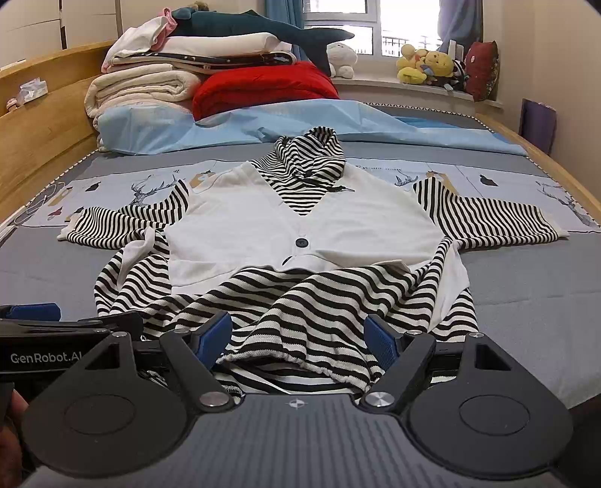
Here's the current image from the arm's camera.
The photo places pixel x=512, y=83 at a depth of 97.2 cm.
From the lens, pixel x=372, y=32 is about 168.1 cm away.
Out of pixel x=485, y=272 and pixel x=95, y=146, the one further from the camera is pixel x=95, y=146.
Pixel x=163, y=276 has a depth from the camera of 37.8 cm.
Looking at pixel x=490, y=100 and pixel x=268, y=362, the one further back is pixel x=490, y=100.
The real-world distance between pixel x=268, y=362 and pixel x=372, y=32 is approximately 242.2 cm.
